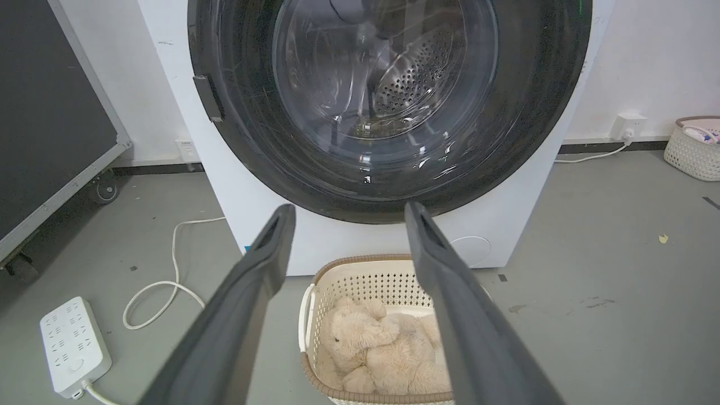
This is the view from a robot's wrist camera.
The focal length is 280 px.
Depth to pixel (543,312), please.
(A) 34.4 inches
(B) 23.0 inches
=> B
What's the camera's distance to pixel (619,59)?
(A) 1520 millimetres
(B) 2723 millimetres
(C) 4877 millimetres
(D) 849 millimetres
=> D
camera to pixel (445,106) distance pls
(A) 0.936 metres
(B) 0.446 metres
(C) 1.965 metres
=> B
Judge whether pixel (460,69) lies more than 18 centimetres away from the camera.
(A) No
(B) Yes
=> B
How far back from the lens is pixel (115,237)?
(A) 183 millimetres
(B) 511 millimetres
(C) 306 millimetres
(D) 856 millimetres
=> D
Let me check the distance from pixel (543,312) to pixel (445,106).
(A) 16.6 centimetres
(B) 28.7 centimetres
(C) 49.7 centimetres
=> C
